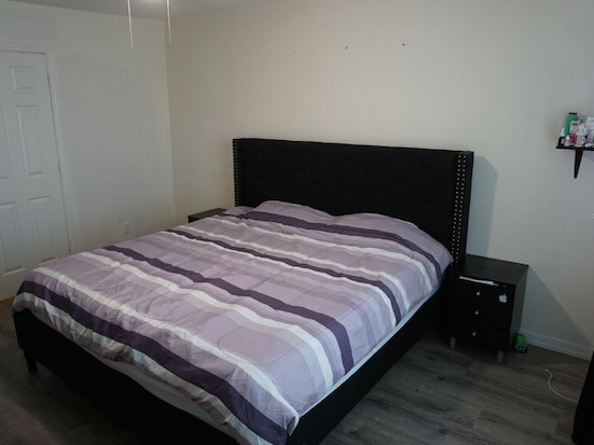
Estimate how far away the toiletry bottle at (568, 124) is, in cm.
256.6
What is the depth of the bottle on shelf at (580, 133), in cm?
250.4
